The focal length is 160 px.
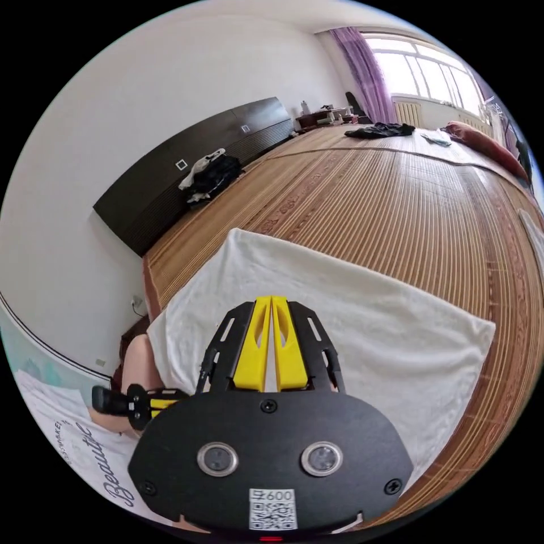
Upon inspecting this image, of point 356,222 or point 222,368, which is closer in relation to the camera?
point 222,368

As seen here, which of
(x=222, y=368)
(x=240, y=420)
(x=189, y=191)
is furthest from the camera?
(x=189, y=191)

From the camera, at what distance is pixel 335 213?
42.7cm

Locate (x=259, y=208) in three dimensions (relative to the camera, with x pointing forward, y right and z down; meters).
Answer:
(0.606, -0.056, -0.287)

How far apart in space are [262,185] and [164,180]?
3.240 ft

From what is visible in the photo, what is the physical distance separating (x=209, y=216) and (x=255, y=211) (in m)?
0.36

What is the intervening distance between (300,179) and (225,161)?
0.66 metres

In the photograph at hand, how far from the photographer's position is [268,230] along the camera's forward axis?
0.49 meters

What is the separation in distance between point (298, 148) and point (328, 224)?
1057mm

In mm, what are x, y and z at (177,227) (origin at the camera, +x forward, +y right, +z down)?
(1030, -708, -388)

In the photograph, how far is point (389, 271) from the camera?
0.27 metres

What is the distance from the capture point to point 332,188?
50.0 centimetres

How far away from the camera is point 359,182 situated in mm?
468

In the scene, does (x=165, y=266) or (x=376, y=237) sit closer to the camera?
(x=376, y=237)

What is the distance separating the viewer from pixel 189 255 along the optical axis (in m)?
0.64

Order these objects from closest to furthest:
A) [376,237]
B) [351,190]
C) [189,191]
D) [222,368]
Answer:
[222,368] → [376,237] → [351,190] → [189,191]

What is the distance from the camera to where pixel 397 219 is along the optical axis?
0.33 meters

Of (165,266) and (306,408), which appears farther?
(165,266)

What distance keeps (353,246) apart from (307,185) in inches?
15.14

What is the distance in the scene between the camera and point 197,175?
0.89 m

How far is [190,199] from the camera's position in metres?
1.06

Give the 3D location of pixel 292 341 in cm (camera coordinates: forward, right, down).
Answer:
(7.9, 1.0, 3.2)

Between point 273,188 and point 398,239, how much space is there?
1.884ft
